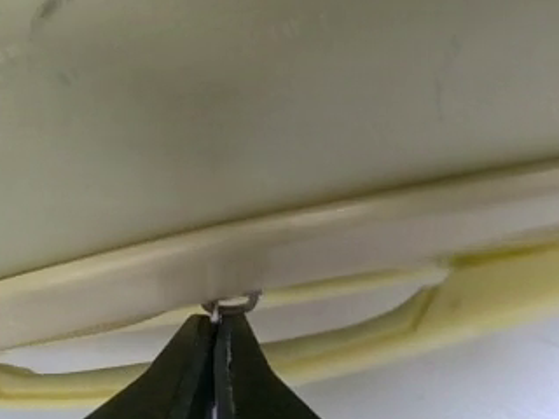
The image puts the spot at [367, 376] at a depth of 22.9 centimeters.
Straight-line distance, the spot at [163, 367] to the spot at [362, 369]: 13.3 centimeters.
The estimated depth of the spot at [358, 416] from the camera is 22.6 centimeters.
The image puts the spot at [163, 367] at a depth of 10.8 centimeters.
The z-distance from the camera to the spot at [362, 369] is 22.9 centimeters.
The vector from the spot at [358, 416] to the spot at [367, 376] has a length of 1.3 centimeters.
